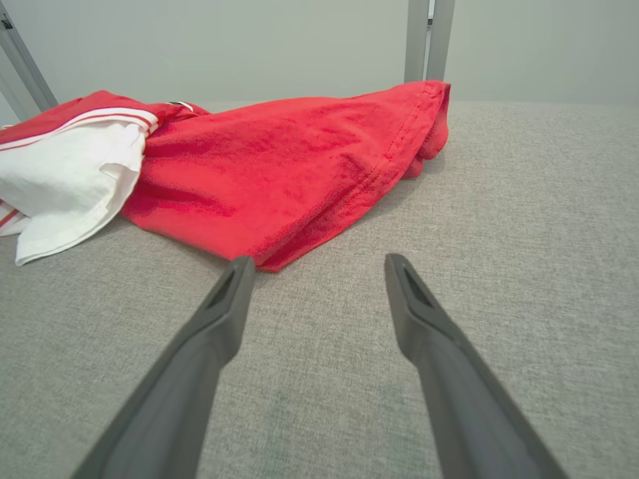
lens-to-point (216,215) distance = 22 centimeters
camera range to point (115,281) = 20 centimeters
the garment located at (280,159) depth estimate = 22 centimeters
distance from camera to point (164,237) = 23 centimeters
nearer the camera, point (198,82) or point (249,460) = point (249,460)
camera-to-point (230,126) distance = 23 centimeters
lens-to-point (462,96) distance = 65 centimeters
